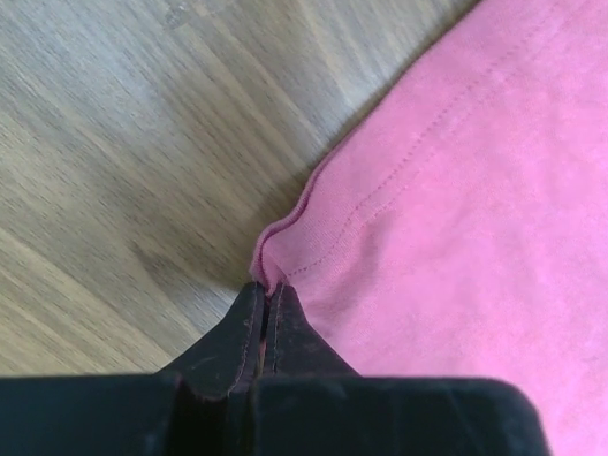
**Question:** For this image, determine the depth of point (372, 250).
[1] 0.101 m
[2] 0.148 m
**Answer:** [2]

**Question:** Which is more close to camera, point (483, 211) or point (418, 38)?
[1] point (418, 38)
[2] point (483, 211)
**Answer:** [1]

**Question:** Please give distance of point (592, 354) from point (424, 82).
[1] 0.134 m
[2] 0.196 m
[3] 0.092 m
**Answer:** [1]

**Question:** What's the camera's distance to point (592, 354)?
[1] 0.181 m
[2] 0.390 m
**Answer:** [1]

